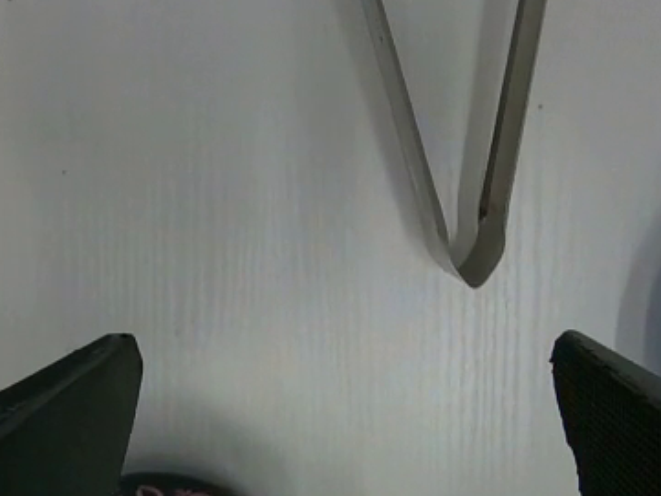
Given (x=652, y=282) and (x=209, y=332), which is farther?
(x=652, y=282)

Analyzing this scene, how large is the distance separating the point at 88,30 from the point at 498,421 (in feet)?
0.710

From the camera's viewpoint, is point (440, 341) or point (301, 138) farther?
point (440, 341)

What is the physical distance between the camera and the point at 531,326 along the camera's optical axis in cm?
28.9

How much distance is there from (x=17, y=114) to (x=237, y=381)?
0.406 ft

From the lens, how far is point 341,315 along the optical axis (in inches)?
10.84

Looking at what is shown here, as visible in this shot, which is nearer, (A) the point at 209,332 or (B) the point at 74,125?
(B) the point at 74,125

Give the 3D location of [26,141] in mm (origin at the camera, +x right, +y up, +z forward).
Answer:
(-105, 37, 247)

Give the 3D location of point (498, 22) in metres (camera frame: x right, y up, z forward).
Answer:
(0.062, 0.083, 0.265)

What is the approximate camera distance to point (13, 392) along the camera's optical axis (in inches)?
4.35

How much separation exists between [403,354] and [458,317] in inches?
1.03

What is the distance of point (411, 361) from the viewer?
28.3cm

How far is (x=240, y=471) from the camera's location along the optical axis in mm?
280

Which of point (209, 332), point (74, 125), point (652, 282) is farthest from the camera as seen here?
point (652, 282)

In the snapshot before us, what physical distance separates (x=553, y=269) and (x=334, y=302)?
9.0 cm

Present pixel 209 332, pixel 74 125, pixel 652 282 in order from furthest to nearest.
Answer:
pixel 652 282 → pixel 209 332 → pixel 74 125

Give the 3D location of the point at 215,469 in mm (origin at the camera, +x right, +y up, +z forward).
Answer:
(-45, -87, 278)

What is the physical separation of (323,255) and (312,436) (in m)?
0.073

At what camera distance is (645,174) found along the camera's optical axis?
285 millimetres

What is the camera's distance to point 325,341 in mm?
276

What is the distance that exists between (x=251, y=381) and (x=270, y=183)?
0.250 ft

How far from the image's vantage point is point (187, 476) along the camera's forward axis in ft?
0.898

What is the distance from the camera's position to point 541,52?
10.61 inches
